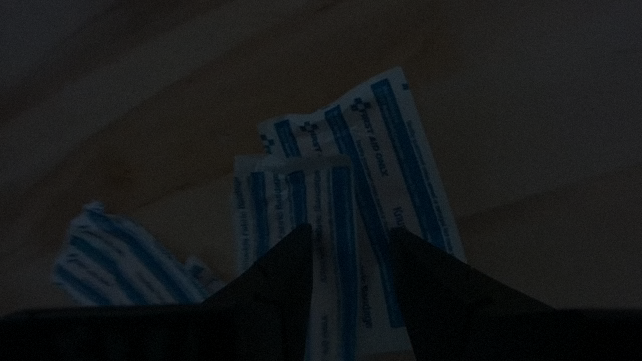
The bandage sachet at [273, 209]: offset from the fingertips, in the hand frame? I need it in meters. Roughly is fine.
left 0.03 m, then up 0.01 m, then forward 0.01 m

